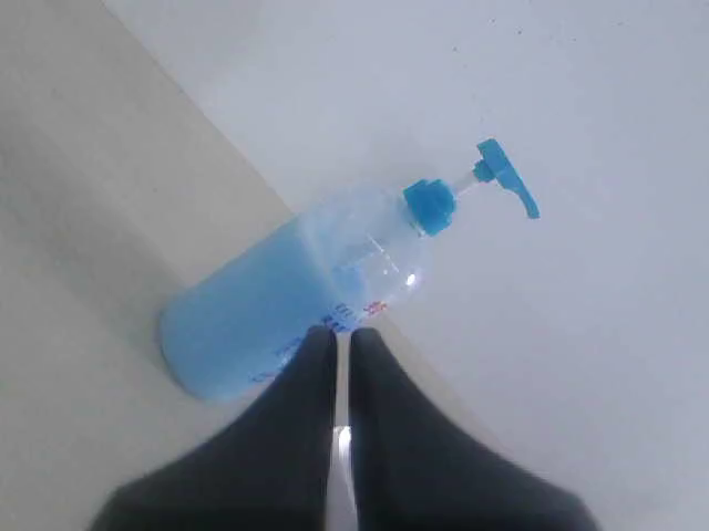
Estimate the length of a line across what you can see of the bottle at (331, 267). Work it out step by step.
Real span ~ 26.7 cm
Endpoints: (167, 367), (508, 161)
Span in the image = sqrt((508 - 167)**2 + (367 - 161)**2) = 398 px
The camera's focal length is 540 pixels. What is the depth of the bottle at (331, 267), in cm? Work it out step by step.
Depth = focal length * real span / span in the image = 540 * 26.7 / 398 = 36.2 cm
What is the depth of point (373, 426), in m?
0.077
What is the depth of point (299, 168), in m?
0.680
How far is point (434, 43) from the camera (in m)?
0.574
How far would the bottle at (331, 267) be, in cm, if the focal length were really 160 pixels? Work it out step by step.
Depth = focal length * real span / span in the image = 160 * 26.7 / 398 = 10.7 cm
